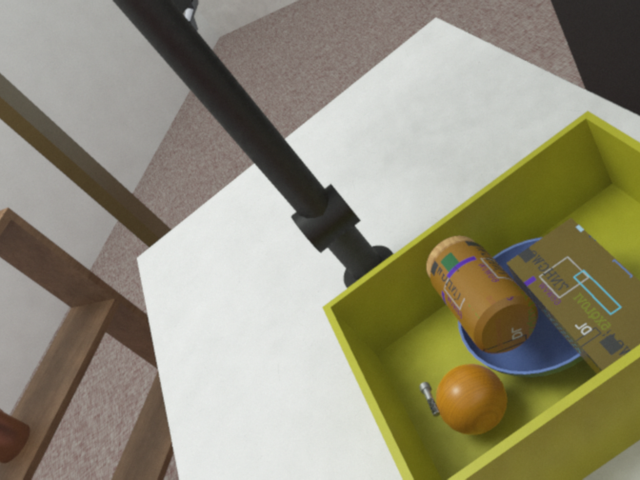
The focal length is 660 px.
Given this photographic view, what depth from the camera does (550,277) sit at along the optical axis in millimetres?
677

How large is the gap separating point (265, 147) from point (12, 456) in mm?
952

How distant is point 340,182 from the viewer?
1187mm

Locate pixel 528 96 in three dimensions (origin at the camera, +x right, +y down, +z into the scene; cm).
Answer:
(33.6, -23.1, 104.4)

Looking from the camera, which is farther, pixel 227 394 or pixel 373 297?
pixel 227 394

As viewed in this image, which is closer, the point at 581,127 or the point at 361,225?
the point at 581,127

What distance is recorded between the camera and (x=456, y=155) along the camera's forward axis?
1.051m

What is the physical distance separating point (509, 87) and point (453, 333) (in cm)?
48.1

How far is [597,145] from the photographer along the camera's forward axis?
78.9 centimetres

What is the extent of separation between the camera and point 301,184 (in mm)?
827

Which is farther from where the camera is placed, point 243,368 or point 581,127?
point 243,368

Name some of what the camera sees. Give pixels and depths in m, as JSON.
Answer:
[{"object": "jar", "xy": [481, 295], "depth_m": 0.675}, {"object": "box", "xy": [589, 295], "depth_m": 0.645}]

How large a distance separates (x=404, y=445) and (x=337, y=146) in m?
0.727

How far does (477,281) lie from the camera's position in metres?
0.691

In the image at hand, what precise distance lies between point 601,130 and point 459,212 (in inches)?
7.39

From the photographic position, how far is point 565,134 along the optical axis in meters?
0.769

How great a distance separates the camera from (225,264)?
1.227m

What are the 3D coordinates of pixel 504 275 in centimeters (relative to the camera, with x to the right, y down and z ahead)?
(19.8, 3.8, 69.7)
